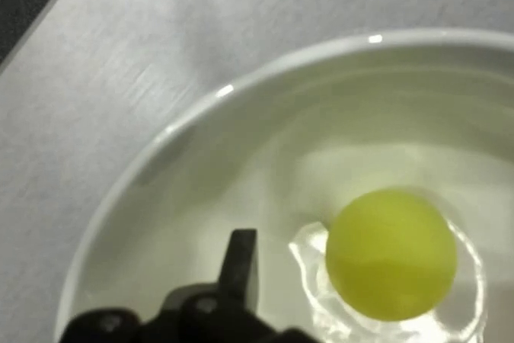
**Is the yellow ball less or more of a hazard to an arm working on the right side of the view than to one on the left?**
more

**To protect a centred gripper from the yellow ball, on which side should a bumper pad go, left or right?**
right

